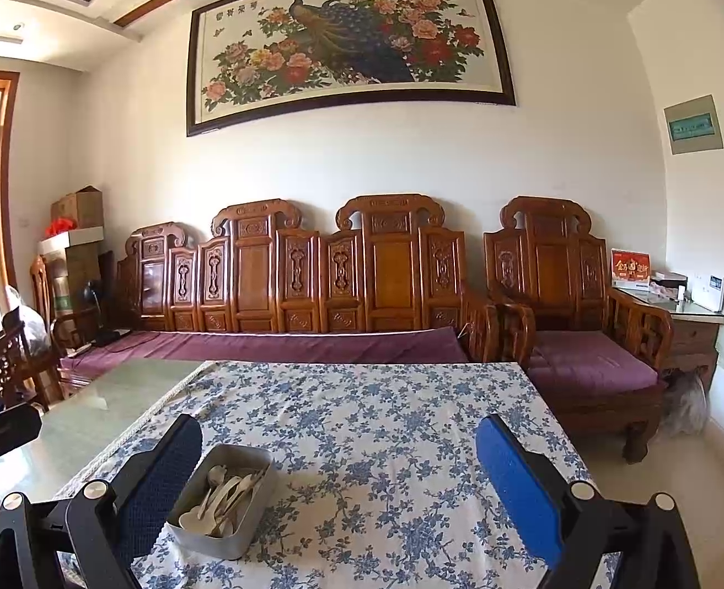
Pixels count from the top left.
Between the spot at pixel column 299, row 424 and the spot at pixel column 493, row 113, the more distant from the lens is the spot at pixel column 493, row 113.
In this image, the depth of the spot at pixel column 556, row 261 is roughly 5 ft.
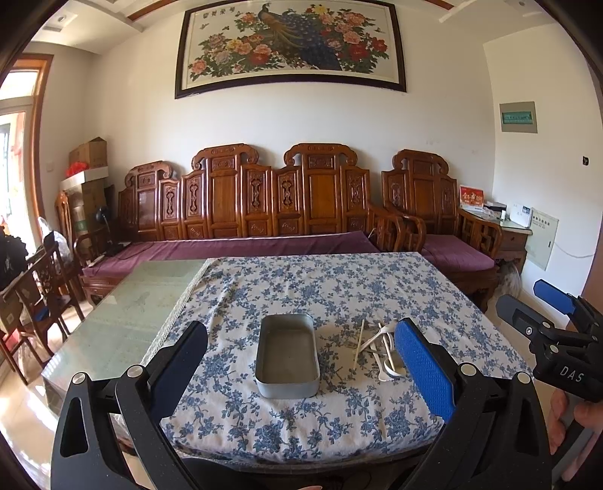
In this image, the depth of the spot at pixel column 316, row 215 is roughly 5 ft.
